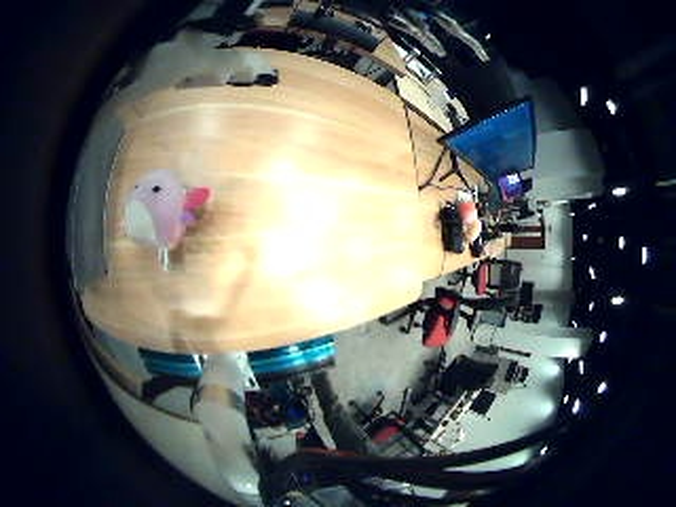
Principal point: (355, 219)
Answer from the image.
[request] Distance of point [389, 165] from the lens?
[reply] 41.3 cm.
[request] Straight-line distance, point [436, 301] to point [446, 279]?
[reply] 107.3 cm.
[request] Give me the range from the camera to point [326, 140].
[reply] 31.9 cm.
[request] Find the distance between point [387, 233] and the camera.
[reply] 39.2 cm.
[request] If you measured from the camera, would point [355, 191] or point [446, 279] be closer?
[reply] Point [355, 191].
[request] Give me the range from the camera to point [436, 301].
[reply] 100.5 cm.
